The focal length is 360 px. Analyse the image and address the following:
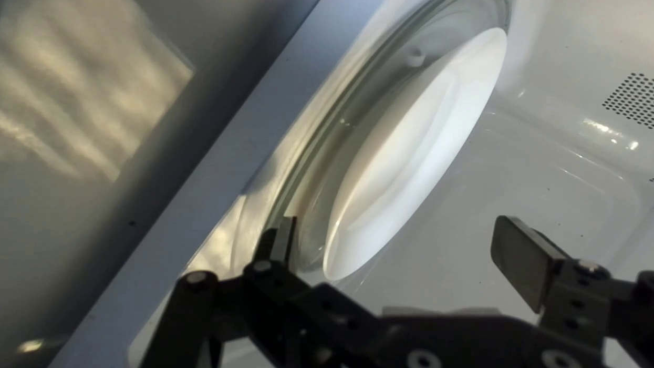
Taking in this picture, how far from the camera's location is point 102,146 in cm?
13.6

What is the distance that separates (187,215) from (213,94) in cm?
5.5

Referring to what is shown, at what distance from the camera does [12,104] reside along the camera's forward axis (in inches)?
4.16

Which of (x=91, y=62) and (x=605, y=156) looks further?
(x=605, y=156)

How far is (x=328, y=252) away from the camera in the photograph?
0.195m

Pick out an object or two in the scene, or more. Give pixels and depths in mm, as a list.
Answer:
- turntable (356, 120): 174 mm
- plate (416, 154): 289 mm

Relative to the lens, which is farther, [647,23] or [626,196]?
[626,196]

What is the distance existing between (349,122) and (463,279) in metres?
0.273

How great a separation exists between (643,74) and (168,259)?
308mm

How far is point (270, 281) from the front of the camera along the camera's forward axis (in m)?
0.106

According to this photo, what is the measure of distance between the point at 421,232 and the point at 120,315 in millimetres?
309

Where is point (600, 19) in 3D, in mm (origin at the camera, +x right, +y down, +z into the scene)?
(169, -102, 225)

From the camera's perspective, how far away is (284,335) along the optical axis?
9.7 cm

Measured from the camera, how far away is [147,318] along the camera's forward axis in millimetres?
150

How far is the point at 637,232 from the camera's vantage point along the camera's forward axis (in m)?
0.316

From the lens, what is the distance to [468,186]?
387 millimetres

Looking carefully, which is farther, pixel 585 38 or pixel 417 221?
pixel 417 221

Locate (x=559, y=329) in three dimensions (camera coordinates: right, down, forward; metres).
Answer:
(0.052, 0.033, 0.082)
